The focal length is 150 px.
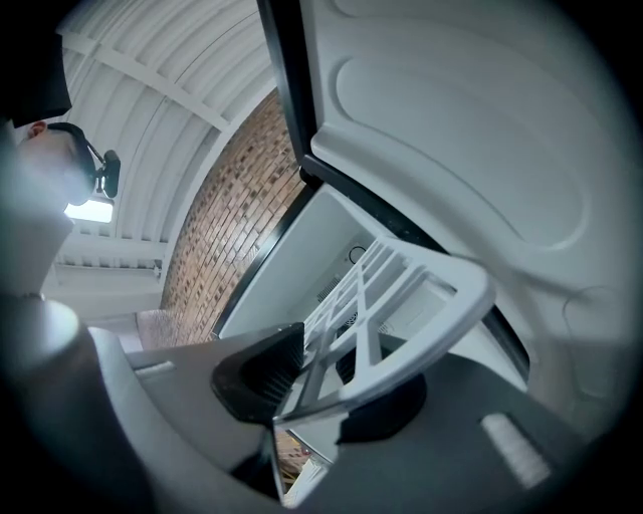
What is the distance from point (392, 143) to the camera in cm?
7.1

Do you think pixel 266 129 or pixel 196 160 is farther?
pixel 196 160

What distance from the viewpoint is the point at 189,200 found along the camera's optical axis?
1073mm

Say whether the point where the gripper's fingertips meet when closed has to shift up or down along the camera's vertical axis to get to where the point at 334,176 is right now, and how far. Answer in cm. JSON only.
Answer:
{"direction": "up", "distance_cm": 11.6}

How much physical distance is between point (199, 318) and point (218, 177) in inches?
41.03

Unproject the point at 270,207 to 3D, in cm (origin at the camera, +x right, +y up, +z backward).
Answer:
(-24.0, 20.9, -67.8)

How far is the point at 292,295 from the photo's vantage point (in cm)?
36.6

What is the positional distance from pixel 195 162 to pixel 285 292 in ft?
5.743

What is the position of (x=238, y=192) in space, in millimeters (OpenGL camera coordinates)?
(-482, 345, -782)

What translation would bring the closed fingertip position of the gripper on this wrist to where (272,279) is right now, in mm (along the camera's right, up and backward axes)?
(-77, 5, -144)

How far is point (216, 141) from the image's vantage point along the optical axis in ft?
3.334

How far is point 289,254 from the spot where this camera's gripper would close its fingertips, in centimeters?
14.2

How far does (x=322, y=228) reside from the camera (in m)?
0.236

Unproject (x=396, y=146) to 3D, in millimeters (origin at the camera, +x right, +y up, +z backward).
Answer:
(42, 60, -71)

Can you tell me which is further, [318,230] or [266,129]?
[266,129]

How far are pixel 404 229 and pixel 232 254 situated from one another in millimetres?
854

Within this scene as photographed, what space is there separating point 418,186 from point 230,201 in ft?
3.232

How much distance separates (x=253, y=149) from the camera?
77.6cm

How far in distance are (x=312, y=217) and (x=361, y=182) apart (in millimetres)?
120

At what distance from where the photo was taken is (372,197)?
0.102 meters

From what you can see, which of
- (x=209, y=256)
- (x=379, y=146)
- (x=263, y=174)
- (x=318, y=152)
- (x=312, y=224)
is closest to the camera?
(x=379, y=146)

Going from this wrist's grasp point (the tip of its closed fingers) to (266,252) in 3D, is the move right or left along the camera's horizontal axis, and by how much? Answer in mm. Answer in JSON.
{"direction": "left", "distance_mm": 75}

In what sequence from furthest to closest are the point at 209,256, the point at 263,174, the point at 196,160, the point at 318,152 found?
the point at 196,160 → the point at 209,256 → the point at 263,174 → the point at 318,152

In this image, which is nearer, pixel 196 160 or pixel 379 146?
pixel 379 146

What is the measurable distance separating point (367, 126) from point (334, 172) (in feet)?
0.147

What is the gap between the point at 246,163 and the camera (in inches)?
30.90

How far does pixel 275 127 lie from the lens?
0.727 meters
